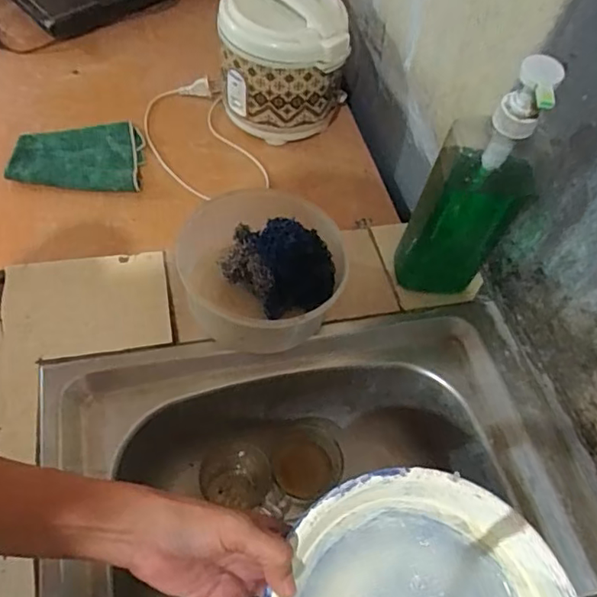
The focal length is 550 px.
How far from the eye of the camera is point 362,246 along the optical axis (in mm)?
670

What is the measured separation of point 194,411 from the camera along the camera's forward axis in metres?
0.585

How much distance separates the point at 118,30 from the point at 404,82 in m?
0.575

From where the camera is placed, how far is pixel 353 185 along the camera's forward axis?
2.716ft

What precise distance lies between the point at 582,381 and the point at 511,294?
0.131 m

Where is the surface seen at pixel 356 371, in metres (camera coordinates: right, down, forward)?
(0.064, 0.080, 0.605)

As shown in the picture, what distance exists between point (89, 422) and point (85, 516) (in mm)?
199

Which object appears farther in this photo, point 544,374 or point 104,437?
point 544,374

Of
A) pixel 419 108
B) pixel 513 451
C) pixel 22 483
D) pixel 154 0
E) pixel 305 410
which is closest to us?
pixel 22 483

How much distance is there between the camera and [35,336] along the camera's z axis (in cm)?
55.2

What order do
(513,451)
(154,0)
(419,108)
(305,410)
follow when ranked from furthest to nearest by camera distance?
(154,0) → (419,108) → (305,410) → (513,451)

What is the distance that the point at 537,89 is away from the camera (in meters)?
0.414

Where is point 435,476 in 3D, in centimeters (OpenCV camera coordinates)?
(9.5, 12.4, 38.2)

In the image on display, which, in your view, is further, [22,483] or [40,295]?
[40,295]

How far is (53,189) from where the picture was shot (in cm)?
81.0

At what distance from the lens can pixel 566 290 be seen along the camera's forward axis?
0.536m

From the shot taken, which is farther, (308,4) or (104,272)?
(308,4)

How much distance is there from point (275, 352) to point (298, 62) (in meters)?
0.419

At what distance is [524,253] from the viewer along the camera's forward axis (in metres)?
0.586

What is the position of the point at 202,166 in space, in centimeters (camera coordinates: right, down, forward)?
(-14.9, -20.5, 85.4)

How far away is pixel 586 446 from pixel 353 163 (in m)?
0.519

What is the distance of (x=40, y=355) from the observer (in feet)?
1.776

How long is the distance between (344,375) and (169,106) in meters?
0.579
